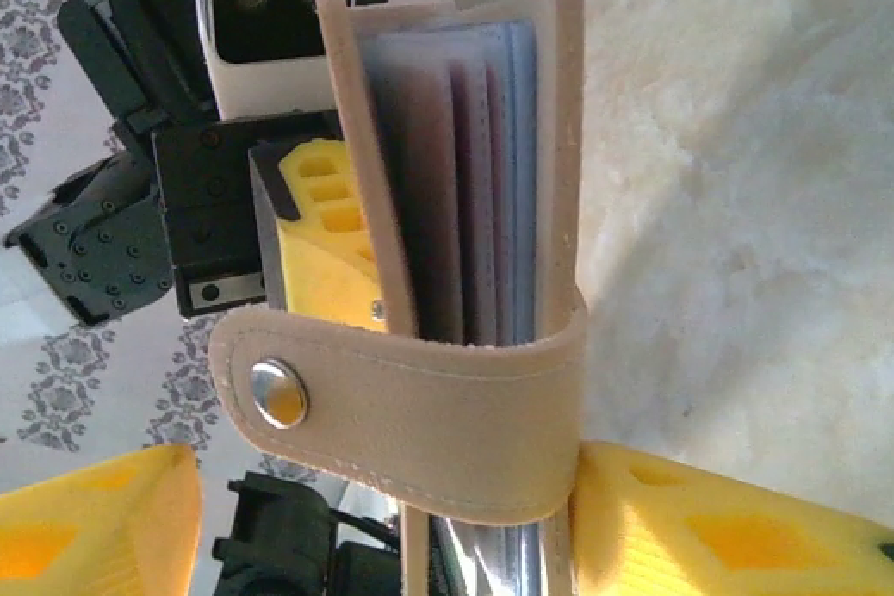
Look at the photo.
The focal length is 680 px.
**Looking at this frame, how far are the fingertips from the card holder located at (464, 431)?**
about 2.3 centimetres

